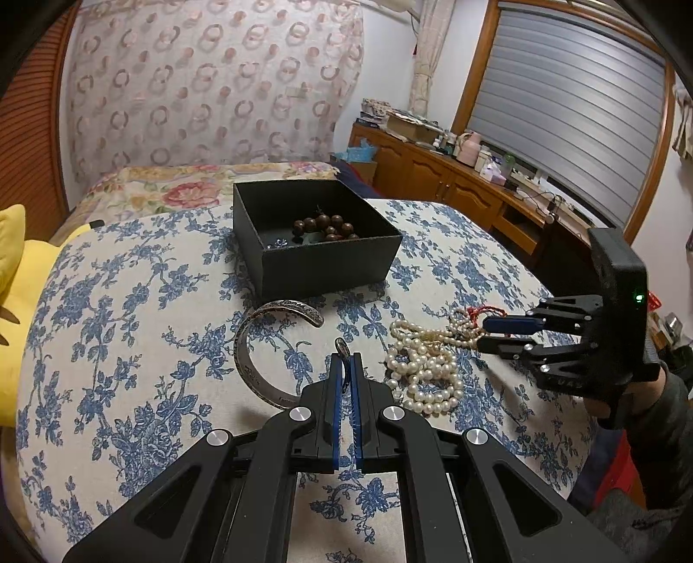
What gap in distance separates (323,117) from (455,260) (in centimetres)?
205.9

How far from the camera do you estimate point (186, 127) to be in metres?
1.371

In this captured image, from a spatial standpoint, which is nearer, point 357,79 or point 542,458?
point 542,458

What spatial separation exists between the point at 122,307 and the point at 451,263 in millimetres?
376

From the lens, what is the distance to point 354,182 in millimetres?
1307

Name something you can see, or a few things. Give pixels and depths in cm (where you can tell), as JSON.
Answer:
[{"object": "wooden cabinet", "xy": [455, 186], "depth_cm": 137.4}, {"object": "silver cuff bangle", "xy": [260, 347]}, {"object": "yellow plush toy", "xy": [17, 277]}, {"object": "pearls", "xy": [425, 368], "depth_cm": 19.7}, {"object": "floral cover", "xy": [195, 186], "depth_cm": 96.1}, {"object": "blue-flowered tablecloth", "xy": [130, 325], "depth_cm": 16.0}]

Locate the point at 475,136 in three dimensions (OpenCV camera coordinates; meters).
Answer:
(0.849, -1.038, 1.375)

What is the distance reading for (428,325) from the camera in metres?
0.239

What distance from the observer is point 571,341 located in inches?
11.02

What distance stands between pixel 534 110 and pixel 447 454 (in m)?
2.050

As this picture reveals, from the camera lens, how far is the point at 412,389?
18.0 cm

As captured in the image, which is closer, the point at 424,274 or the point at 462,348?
the point at 462,348

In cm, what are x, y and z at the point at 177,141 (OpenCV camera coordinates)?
(-121.4, -110.7, 140.3)

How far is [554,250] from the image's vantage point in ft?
2.096

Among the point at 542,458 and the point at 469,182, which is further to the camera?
the point at 469,182

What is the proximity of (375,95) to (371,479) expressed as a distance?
101.37 inches

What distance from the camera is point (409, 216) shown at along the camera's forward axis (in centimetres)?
41.4

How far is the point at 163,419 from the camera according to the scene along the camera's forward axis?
0.404 ft
